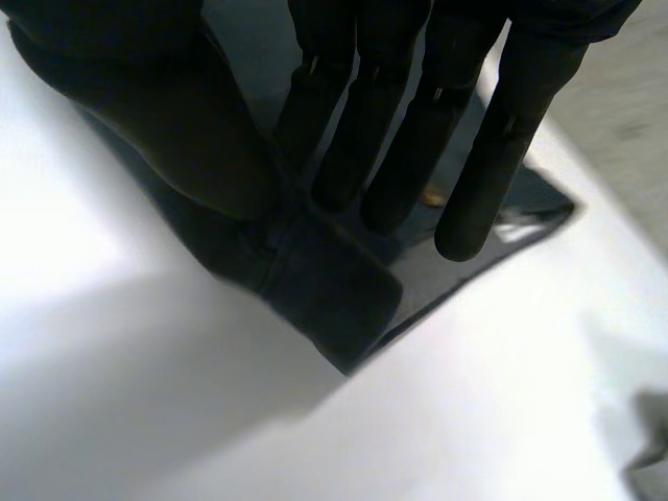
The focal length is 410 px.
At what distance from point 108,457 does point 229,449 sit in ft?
0.135

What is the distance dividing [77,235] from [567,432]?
11.66 inches

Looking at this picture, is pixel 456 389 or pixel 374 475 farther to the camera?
pixel 456 389

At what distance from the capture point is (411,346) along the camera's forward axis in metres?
0.230

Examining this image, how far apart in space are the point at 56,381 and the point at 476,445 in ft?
0.643

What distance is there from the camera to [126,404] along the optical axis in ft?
0.481

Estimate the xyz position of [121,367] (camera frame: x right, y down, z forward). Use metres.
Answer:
(-0.078, 0.045, 0.152)

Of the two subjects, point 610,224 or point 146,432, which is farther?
point 610,224

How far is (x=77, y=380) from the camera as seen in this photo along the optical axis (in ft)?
0.470

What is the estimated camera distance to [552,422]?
25.6 centimetres

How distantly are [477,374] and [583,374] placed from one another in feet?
0.386

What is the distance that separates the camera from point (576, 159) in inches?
23.69

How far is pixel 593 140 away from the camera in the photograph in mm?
601

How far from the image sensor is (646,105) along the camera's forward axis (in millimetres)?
550

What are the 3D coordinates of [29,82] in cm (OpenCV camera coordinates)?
(-14.5, -7.9, 19.7)

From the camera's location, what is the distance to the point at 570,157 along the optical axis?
589 millimetres

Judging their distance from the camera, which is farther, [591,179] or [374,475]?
[591,179]
